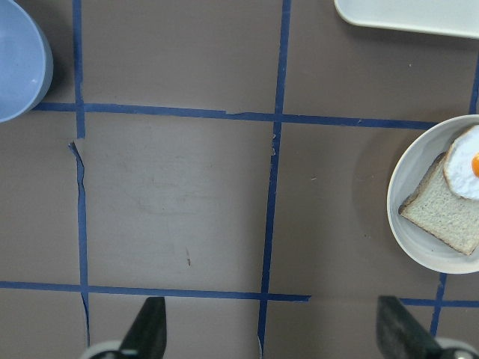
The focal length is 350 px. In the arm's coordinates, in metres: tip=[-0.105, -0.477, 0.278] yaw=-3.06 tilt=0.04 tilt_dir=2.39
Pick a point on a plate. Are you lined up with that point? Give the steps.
Plate: at (423, 247)
Where the gripper would land: (247, 194)
Gap right in the picture: about 0.229 m
Gap up in the picture: about -0.075 m
Picture right, in the arm's axes = (cos(yaw), sin(yaw)) = (cos(-3.06), sin(-3.06)) = (-0.997, -0.082)
Picture up, in the arm's axes = (-sin(yaw), cos(yaw)) = (0.082, -0.997)
Move = gap right * picture right + gap up * picture up = 0.229 * (-0.997, -0.082) + (-0.075) * (0.082, -0.997) = (-0.234, 0.056) m
Target = tip + move = (-0.105, -0.477) + (-0.234, 0.056) = (-0.339, -0.421) m
Distance to move = sqrt((-0.234)^2 + 0.056^2) = 0.241 m
Lined up (within 0.02 m)? 0.241 >= 0.02, so no
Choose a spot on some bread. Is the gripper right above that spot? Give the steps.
Bread: at (444, 215)
Where the gripper would land: (247, 194)
Gap right in the picture: about 0.246 m
Gap up in the picture: about -0.030 m
Picture right, in the arm's axes = (cos(yaw), sin(yaw)) = (cos(-3.06), sin(-3.06)) = (-0.997, -0.082)
Picture up, in the arm's axes = (-sin(yaw), cos(yaw)) = (0.082, -0.997)
Move = gap right * picture right + gap up * picture up = 0.246 * (-0.997, -0.082) + (-0.030) * (0.082, -0.997) = (-0.248, 0.010) m
Target = tip + move = (-0.105, -0.477) + (-0.248, 0.010) = (-0.353, -0.467) m
Distance to move = sqrt((-0.248)^2 + 0.010^2) = 0.248 m
Lined up (within 0.02 m)? 0.248 >= 0.02, so no
